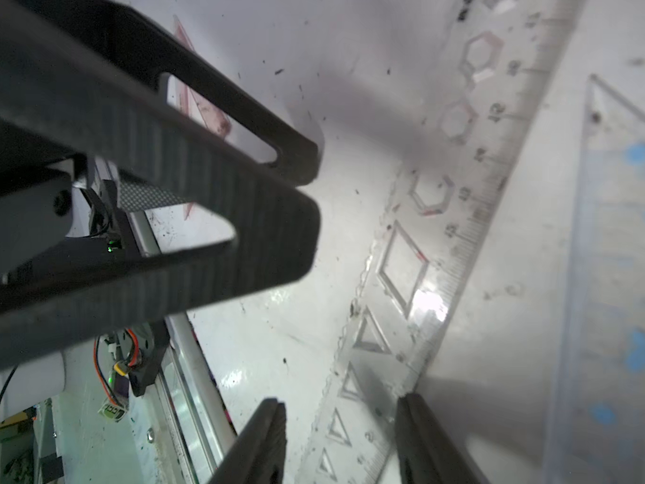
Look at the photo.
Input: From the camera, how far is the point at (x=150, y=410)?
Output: 255 millimetres
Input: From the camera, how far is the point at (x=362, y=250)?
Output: 111 millimetres
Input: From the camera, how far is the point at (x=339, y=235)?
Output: 119 millimetres
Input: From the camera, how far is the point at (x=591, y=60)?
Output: 65 millimetres
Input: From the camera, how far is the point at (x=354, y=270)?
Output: 114 millimetres
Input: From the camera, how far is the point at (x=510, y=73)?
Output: 76 millimetres
